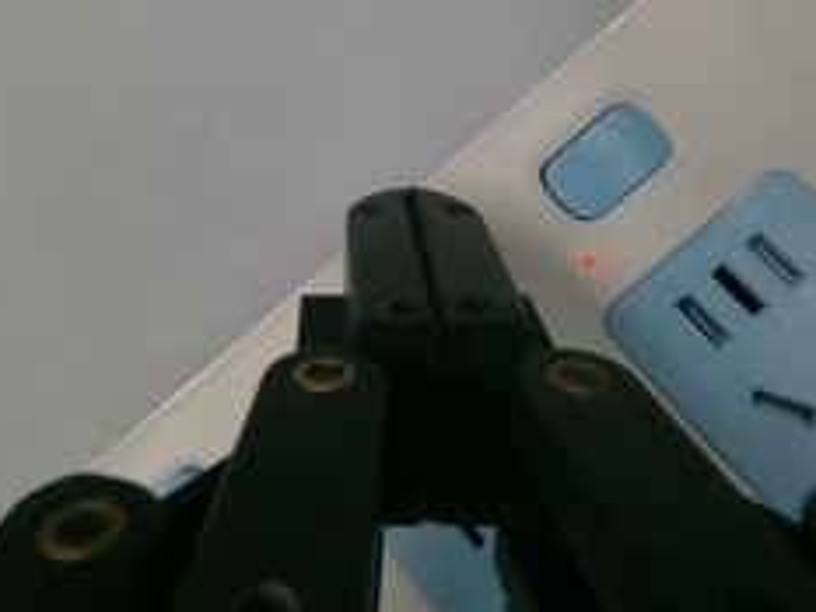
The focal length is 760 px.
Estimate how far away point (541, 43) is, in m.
0.147
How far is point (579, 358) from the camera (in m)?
0.071
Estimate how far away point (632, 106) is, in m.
0.112
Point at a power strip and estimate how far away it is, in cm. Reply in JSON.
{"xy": [768, 190], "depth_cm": 10.5}
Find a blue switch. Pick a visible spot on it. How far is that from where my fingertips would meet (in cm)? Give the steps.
Where the fingertips would meet: pixel (388, 239), depth ≈ 11.2 cm
Blue switch: pixel (614, 152), depth ≈ 11.1 cm
Ahead = object depth - fingertip depth = 11.1 - 11.2 = -0.1 cm
Right of the fingertips ≈ 3.3 cm
Down from the fingertips ≈ -1.3 cm
Total distance = √(ahead² + right² + down²) = √((-0.1)² + 3.3² + (-1.3)²) = 3.5 cm
